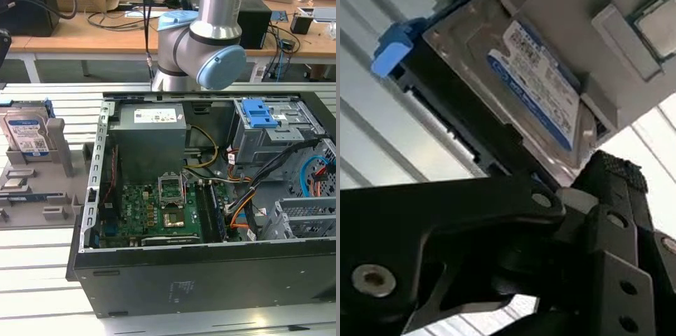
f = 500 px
From where the picture was taken, the disk located at column 519, row 82 is about 9.6in away.
Taking the point at column 486, row 224 as the reference, the point at column 596, row 18 is farther away by 8.1in.
From the lens, the point at column 446, row 225 is about 3.8in away.
The distance between the lens and the point at column 408, row 62 is 7.9in.
